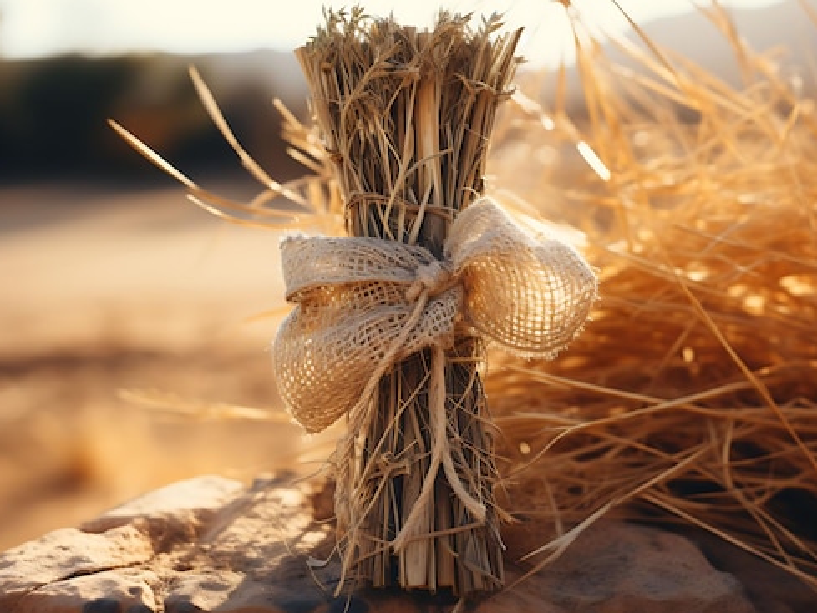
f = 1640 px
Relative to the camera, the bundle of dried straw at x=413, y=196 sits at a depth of 58.8 centimeters.
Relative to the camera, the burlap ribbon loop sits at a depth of 57.2 centimeters.
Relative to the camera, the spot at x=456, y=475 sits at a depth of 57.9 centimeters.
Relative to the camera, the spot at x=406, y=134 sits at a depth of 58.0 centimeters.
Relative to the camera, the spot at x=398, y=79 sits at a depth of 57.5 centimeters.
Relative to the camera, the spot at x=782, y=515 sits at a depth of 73.7 centimeters.
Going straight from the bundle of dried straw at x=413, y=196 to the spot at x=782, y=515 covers 25.6 centimeters.
